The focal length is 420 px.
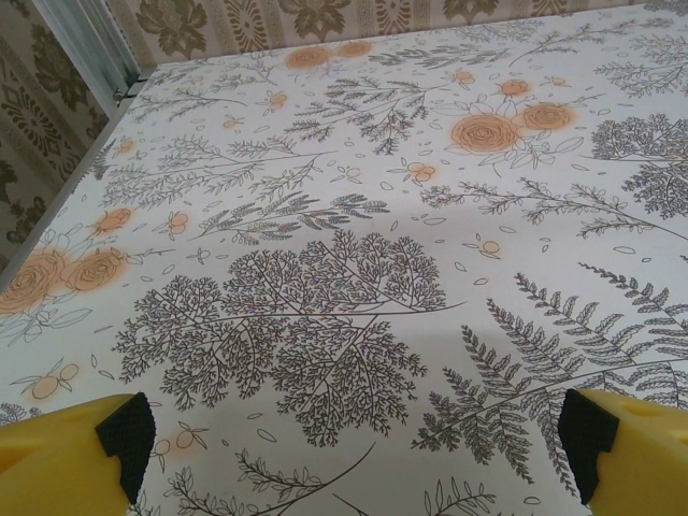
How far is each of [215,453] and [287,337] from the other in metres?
0.05

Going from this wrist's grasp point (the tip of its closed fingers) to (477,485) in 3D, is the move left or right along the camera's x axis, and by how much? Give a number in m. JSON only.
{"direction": "right", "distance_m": 0.042}

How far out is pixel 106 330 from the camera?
0.20 metres

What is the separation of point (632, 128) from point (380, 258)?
17.3cm

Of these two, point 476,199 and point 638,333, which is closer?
point 638,333

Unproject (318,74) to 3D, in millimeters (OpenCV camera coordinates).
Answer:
(-23, -149, 338)

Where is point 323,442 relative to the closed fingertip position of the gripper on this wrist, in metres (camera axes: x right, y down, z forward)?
(-0.011, 0.034, 0.063)

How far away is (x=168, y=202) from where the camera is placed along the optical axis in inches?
10.24

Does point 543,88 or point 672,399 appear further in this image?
point 543,88

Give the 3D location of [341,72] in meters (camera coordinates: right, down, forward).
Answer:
(-0.005, -0.150, 0.335)

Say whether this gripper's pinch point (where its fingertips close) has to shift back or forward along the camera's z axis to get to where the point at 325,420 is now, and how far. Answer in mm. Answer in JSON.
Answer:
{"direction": "forward", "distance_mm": 68}

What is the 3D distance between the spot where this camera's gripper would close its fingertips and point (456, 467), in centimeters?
7.3

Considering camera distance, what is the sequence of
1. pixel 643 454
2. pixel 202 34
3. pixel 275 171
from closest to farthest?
pixel 643 454 < pixel 275 171 < pixel 202 34

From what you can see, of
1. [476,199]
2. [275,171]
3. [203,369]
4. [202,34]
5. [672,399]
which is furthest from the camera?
[202,34]

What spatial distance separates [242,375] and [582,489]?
13.1cm

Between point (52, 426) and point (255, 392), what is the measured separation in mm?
102

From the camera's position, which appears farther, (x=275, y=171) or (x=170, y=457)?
(x=275, y=171)

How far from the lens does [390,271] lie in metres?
0.20

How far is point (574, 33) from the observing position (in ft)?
1.06

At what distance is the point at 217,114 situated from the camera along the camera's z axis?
1.052 ft

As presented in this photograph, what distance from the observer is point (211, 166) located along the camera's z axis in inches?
10.99

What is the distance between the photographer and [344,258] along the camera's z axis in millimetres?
212

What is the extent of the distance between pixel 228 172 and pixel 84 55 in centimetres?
26.0

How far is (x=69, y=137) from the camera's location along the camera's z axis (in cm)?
38.8

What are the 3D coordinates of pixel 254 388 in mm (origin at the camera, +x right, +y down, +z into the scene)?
(-39, 54, 174)

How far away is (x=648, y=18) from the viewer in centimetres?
32.0

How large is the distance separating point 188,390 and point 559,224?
0.19 metres
